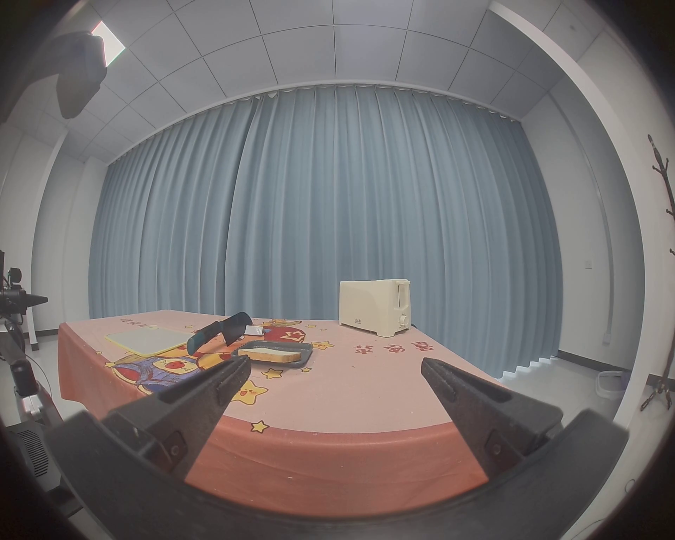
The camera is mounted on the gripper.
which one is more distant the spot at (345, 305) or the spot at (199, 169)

the spot at (199, 169)

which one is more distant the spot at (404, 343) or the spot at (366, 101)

the spot at (366, 101)

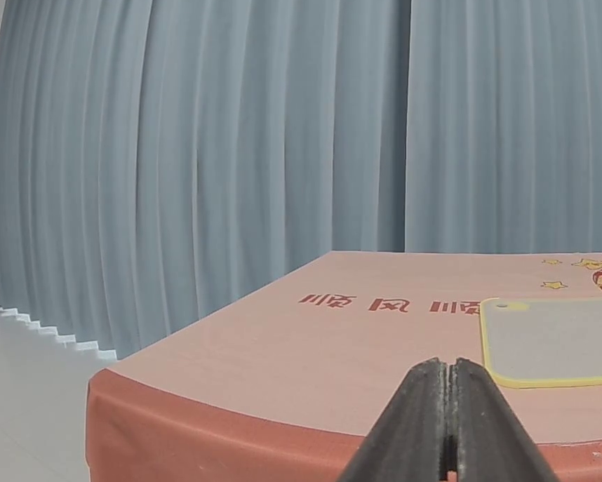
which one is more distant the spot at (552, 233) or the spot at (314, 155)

the spot at (314, 155)

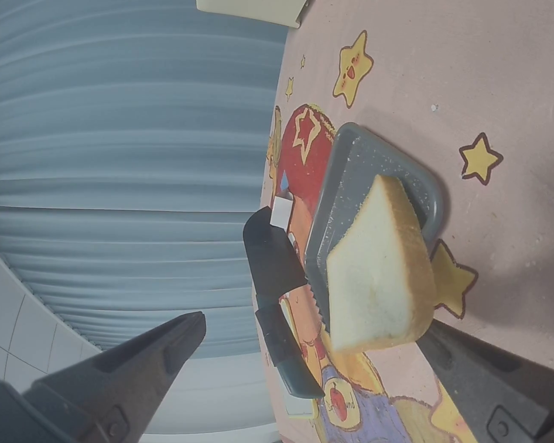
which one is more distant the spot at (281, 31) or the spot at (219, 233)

the spot at (219, 233)

